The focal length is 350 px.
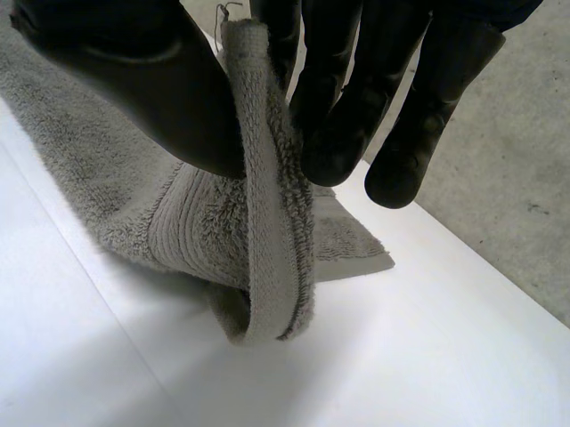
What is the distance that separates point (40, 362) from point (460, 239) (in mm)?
585

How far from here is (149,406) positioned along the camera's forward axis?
5.70 inches

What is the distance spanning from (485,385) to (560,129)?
1.288ft

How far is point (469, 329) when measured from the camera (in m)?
0.348

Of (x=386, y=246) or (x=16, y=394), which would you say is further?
(x=386, y=246)

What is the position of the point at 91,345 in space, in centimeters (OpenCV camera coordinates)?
(-8.4, 5.9, 15.2)

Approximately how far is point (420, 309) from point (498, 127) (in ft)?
1.158

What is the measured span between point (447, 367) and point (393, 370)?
0.068 metres

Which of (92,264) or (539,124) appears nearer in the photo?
(92,264)

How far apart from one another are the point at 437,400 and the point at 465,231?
0.394m

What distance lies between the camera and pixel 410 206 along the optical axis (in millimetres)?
570

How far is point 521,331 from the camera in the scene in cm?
41.5

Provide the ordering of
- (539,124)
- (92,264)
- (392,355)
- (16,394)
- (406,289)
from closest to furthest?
(16,394), (92,264), (392,355), (406,289), (539,124)

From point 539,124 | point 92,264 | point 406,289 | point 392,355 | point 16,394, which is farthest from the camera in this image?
point 539,124

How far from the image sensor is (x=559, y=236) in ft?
1.646

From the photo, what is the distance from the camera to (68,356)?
14.5 cm

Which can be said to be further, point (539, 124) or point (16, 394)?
point (539, 124)

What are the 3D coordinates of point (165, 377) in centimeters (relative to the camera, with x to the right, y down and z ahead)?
(-5.3, 7.6, 15.8)

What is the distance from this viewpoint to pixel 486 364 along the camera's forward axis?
31.3 centimetres

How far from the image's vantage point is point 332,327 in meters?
0.241

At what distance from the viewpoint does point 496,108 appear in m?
0.522

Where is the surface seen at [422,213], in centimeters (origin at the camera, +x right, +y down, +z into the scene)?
(23.0, 0.5, 57.2)

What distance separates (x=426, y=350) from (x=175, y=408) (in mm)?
206
